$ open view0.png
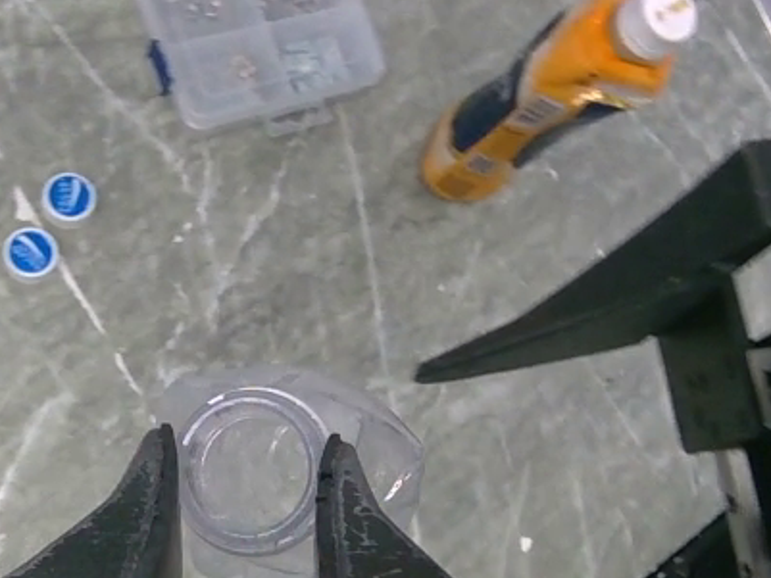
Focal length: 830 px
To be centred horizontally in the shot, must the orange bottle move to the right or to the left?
left
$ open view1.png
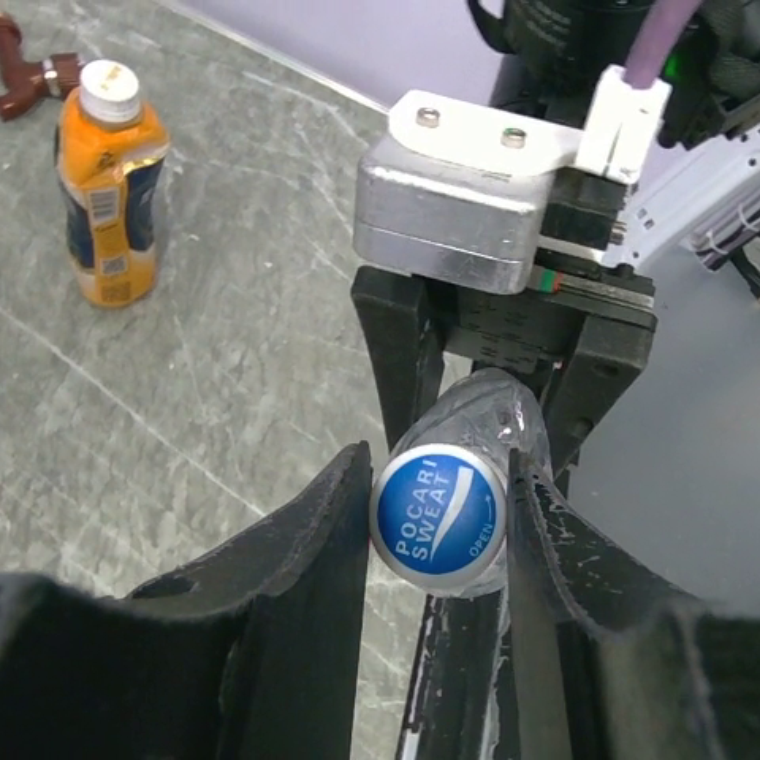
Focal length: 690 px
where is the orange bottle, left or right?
left
